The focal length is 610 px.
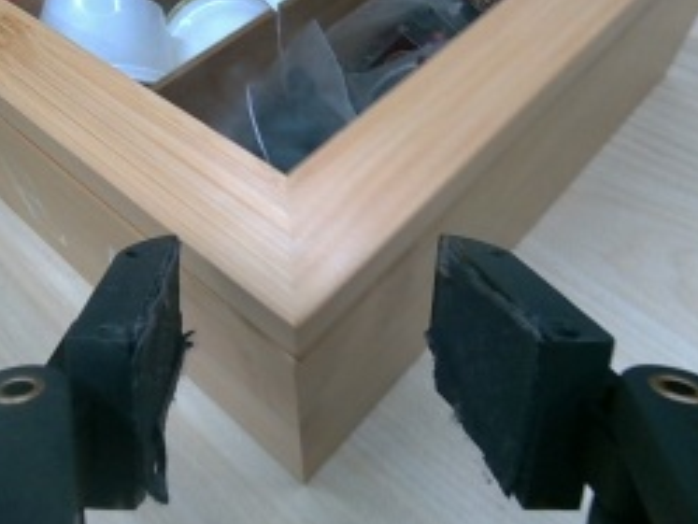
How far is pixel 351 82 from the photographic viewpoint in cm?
20.2

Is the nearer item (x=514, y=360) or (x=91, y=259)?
(x=514, y=360)

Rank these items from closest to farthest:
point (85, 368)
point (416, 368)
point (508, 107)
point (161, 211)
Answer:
point (85, 368) < point (161, 211) < point (508, 107) < point (416, 368)

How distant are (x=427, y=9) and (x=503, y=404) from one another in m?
0.152

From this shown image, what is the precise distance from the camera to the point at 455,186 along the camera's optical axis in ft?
0.404

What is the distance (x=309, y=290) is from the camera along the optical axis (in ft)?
0.334

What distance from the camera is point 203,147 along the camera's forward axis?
0.119 metres

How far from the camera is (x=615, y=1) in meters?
0.155

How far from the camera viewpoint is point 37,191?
0.553 feet

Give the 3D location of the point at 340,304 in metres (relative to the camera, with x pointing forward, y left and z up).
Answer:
(0.108, 0.002, -0.007)

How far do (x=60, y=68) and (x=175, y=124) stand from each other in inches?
1.39

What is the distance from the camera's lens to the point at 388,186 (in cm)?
11.6

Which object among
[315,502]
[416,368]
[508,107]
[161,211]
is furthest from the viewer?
[416,368]

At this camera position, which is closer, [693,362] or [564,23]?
[564,23]

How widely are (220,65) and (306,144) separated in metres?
0.032

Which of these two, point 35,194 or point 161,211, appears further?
point 35,194

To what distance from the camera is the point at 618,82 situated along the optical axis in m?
0.199

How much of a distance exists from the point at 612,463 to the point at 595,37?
0.108 m

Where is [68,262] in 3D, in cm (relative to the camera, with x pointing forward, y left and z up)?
(20.3, 9.9, 0.0)

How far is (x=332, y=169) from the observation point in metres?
0.117

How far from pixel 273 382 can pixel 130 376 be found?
6.0cm

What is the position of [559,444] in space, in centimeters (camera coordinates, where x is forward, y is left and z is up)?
(7.8, -2.4, -2.2)

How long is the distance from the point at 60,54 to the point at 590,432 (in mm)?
130
